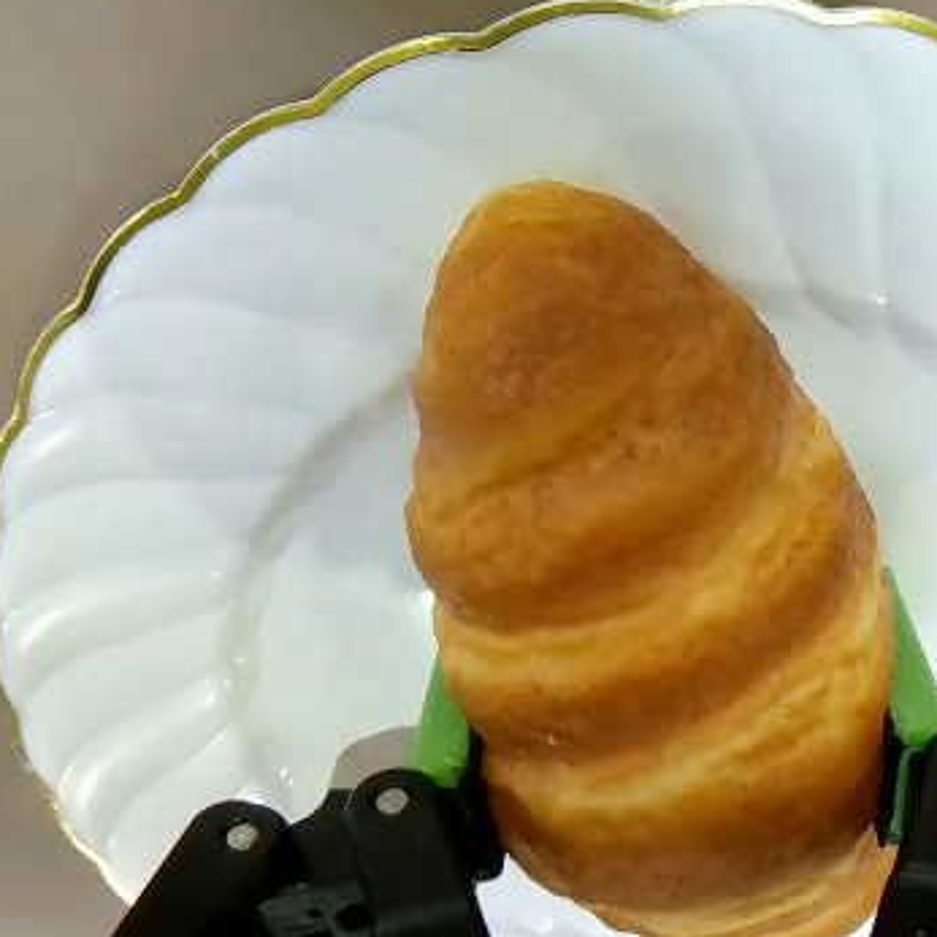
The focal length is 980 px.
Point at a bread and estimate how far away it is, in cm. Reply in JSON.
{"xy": [635, 572], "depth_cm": 10.5}
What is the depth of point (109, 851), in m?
0.156
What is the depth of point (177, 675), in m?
0.144
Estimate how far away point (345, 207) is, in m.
0.115
